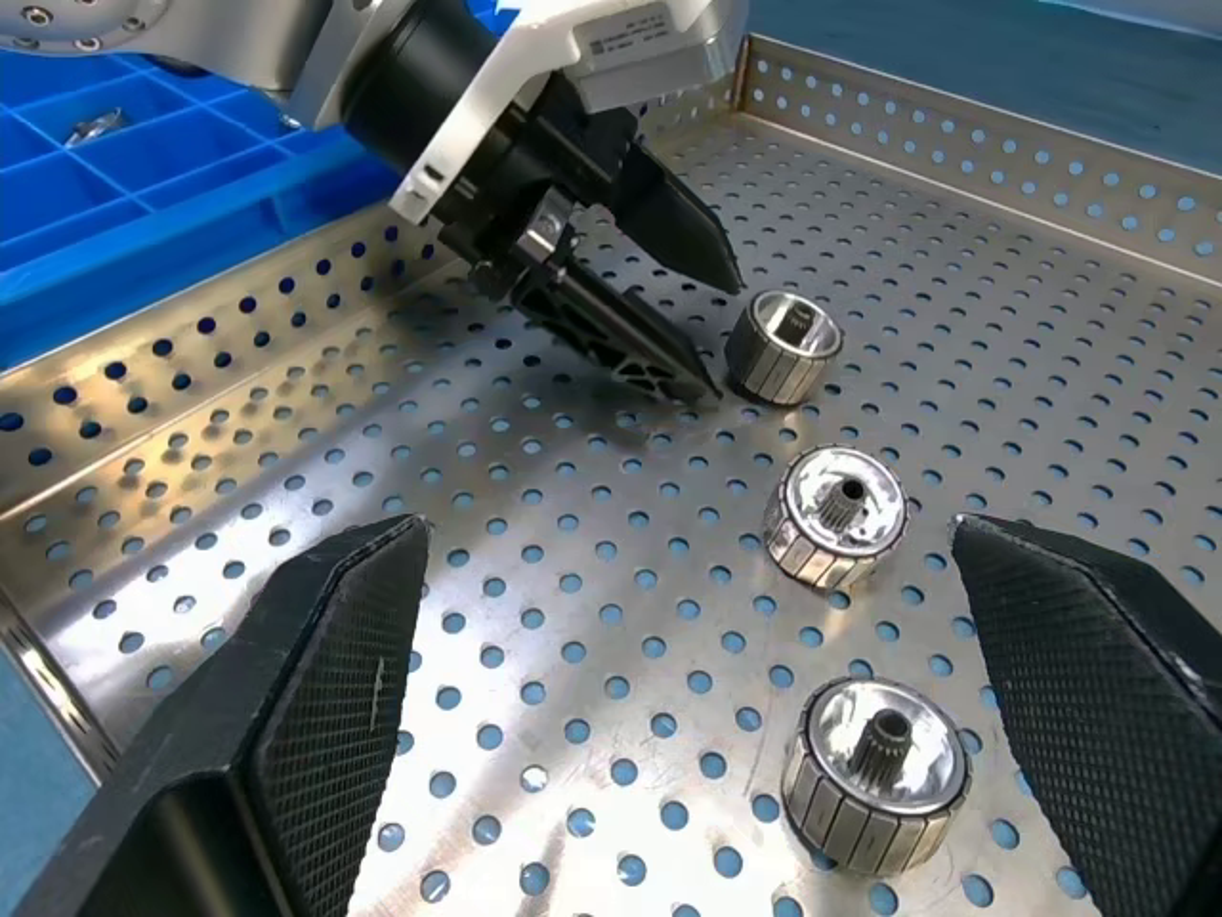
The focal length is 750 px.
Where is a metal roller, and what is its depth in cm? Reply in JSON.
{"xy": [875, 784], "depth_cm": 15.0}
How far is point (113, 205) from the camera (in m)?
0.26
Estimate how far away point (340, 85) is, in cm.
19.3
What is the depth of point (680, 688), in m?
0.19
